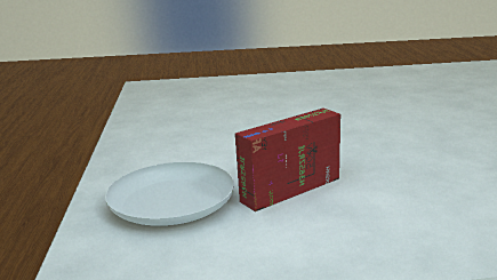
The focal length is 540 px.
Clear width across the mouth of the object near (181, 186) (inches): 6.1
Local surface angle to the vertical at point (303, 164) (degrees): 0
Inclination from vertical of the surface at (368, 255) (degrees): 90
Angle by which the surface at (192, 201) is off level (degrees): 0
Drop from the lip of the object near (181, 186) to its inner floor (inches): 0.7
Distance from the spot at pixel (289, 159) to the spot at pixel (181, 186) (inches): 6.2
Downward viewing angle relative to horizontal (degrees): 21
